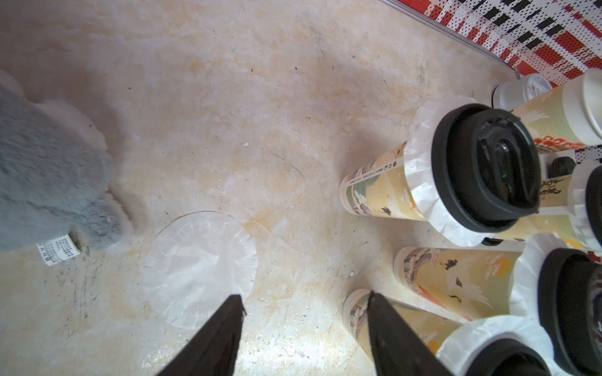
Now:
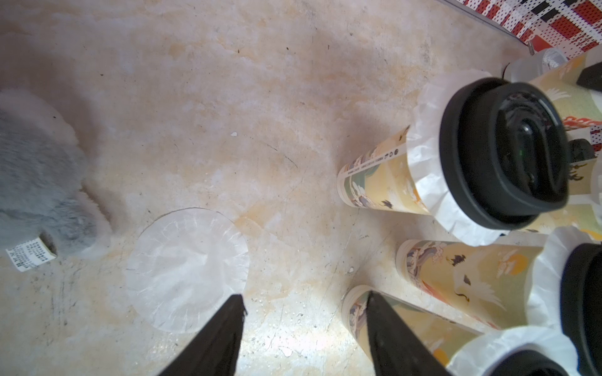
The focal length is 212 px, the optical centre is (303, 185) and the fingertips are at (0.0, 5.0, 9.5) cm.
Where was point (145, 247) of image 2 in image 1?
[162, 246]
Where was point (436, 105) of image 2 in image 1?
[429, 125]
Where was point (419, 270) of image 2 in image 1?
[415, 275]
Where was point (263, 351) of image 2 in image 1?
[268, 349]
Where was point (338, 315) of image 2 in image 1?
[339, 318]
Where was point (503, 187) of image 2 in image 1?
[484, 196]
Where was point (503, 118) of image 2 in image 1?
[484, 138]
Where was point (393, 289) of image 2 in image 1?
[391, 293]
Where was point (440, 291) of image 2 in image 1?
[435, 294]
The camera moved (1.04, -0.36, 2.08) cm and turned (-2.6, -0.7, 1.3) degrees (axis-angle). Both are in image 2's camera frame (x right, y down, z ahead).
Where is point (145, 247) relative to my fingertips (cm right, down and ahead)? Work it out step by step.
Same point in image 1: (162, 246)
Lens distortion: small
With the camera's turn undone = (162, 246) rotated by (2.6, 0.7, -1.3) degrees = (169, 238)
Shift in x = 169 - 145 = 24 px
Pixels from centre = 169 - 303 = -134 px
Depth = (focal length * move right - pixels from centre * move ahead) / shift = (212 * 1.04 - (-134) * 2.08) / 24 = (220.48 - (-278.72)) / 24 = 499.2 / 24 = 20.8 cm
Right of the camera: about -15.6 cm
Down from the camera: about 5.7 cm
From the fingertips = (right, down, depth) - fingertips = (-15.6, 5.7, 20.8) - (0.0, 5.0, 9.5) = (-15.6, 0.7, 11.3) cm
Is that point where the fingertips would close? no
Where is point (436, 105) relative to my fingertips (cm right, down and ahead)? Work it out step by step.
Same point in image 1: (429, 125)
Lens distortion: small
With the camera's turn undone = (429, 125) rotated by (2.6, 0.7, -1.3) degrees = (433, 111)
Shift in y = 111 - 105 = 6 px, too small to triangulate
Estimated depth: about 12.9 cm
Right of the camera: about 8.1 cm
Down from the camera: about -4.6 cm
From the fingertips = (right, down, depth) - fingertips = (8.1, -4.6, 12.9) - (0.0, 5.0, 9.5) = (8.1, -9.6, 3.4) cm
Is that point where the fingertips would close? no
